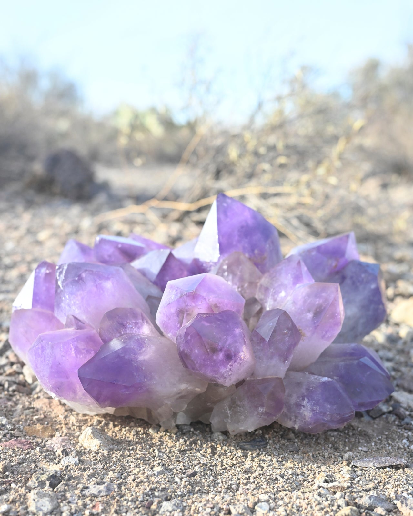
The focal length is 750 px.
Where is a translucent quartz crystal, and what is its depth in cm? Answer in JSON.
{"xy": [207, 328], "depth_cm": 43.4}
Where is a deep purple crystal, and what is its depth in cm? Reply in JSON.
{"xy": [237, 234], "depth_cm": 51.4}
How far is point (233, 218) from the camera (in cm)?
51.5
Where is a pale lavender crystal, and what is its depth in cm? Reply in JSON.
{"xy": [140, 375], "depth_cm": 44.8}
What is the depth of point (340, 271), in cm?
54.0
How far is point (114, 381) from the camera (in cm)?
44.3
